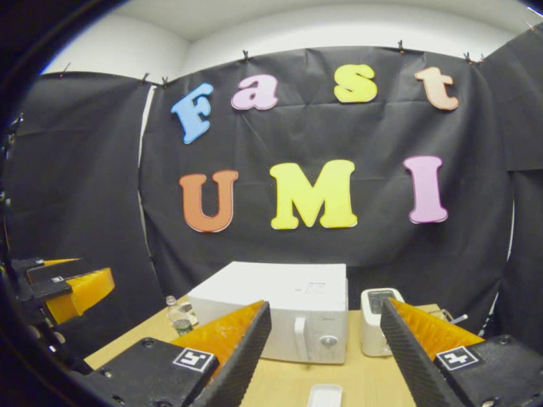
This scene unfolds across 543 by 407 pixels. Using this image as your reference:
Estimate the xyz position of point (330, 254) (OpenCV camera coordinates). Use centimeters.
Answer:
(23.5, 23.8, 86.1)

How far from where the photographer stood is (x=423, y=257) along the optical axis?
727 mm

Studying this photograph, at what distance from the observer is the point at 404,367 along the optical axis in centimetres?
6.7

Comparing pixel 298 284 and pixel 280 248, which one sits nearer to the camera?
pixel 298 284

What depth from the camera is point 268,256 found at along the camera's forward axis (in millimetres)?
951

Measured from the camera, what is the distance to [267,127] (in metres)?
0.96

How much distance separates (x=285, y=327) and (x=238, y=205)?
657mm

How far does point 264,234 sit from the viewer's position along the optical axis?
3.154 feet

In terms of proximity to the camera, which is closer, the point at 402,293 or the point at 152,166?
the point at 402,293

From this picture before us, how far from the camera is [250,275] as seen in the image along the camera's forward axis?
642mm

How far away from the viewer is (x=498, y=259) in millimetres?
583

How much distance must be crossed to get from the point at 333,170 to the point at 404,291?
2.171 ft

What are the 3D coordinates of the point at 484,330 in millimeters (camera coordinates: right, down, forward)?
(1160, 821, 604)

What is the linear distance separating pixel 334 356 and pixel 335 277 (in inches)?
9.86

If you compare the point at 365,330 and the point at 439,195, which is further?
the point at 439,195

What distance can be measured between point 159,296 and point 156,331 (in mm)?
538

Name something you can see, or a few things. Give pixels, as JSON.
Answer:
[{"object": "small white tray", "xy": [323, 405]}, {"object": "toaster", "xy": [376, 321]}, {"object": "wooden bench", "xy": [286, 392]}]

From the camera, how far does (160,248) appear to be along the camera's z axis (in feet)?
3.68
